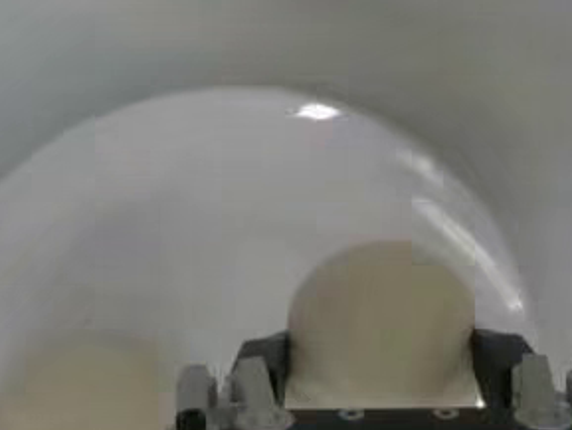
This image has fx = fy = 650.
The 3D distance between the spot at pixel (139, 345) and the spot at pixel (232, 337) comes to 0.046 metres.
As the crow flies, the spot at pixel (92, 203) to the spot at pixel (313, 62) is 0.134 metres.
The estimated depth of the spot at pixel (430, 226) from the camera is 0.342 metres.
